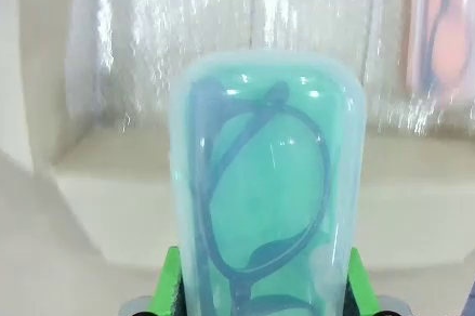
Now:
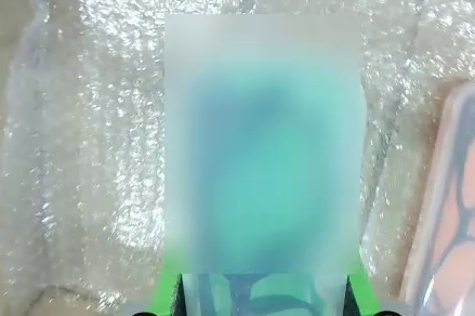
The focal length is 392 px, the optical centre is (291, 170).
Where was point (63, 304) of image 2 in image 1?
[115, 129]
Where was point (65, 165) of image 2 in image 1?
out of view
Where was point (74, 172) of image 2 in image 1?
out of view
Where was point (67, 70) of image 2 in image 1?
out of view
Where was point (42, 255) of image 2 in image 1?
[97, 80]
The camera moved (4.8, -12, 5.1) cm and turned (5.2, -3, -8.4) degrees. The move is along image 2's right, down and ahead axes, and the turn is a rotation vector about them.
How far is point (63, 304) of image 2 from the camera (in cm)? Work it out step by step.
Same point in image 1: (115, 129)
Lens distortion: too large to triangulate
Estimated depth ~ 23.8 cm
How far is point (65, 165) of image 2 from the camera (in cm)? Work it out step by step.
Same point in image 1: out of view, so can't triangulate
Estimated depth ~ 21.5 cm
